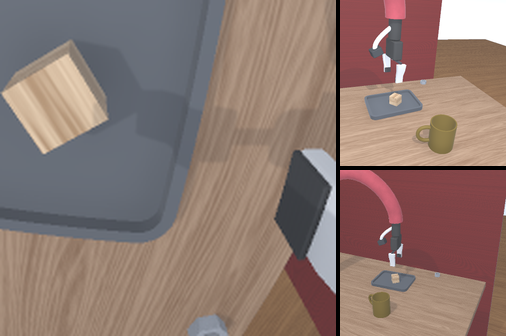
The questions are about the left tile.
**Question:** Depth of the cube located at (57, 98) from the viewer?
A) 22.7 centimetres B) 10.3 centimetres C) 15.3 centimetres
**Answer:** C) 15.3 centimetres

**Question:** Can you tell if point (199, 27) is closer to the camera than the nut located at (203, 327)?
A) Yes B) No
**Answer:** A) Yes

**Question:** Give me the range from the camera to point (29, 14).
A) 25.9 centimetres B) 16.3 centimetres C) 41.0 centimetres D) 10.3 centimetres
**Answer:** B) 16.3 centimetres

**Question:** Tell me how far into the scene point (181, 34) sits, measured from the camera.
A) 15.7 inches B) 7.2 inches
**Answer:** B) 7.2 inches

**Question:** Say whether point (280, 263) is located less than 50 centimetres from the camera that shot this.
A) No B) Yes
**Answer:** B) Yes

